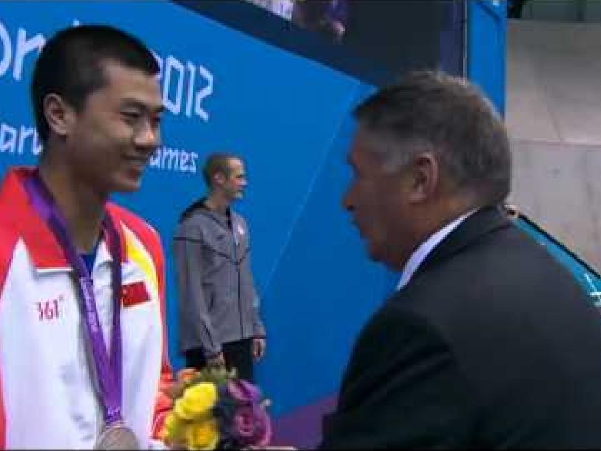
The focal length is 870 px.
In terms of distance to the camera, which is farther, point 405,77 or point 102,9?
point 102,9

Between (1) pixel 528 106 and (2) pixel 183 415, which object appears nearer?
(2) pixel 183 415

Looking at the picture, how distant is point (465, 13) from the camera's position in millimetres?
6749

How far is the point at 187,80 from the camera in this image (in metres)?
4.02

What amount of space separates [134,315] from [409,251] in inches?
21.2

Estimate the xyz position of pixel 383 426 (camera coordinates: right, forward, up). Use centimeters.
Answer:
(9, 95, -22)

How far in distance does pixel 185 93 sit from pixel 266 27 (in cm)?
93

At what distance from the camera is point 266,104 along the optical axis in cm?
475

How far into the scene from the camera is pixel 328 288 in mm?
5600

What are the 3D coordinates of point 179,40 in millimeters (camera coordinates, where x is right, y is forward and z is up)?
(-547, 3963, 839)

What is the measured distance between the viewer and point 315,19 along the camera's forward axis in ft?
17.3

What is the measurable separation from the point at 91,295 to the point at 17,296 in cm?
13

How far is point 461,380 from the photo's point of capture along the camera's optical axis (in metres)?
0.93

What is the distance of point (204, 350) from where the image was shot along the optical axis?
11.6 feet

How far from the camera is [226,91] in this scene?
4.39 meters

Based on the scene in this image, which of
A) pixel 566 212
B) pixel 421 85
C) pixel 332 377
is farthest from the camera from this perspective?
pixel 566 212

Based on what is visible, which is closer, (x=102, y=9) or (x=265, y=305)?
(x=102, y=9)

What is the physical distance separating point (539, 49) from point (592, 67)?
4.09 feet

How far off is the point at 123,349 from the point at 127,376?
47 mm

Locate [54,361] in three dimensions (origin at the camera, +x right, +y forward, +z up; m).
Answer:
(-0.37, 1.31, -0.20)

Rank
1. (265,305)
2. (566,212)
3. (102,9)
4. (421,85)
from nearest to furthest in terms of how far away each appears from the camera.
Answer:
(421,85)
(102,9)
(265,305)
(566,212)

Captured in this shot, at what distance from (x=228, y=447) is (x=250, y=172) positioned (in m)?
3.47

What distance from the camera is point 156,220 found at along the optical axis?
389 cm
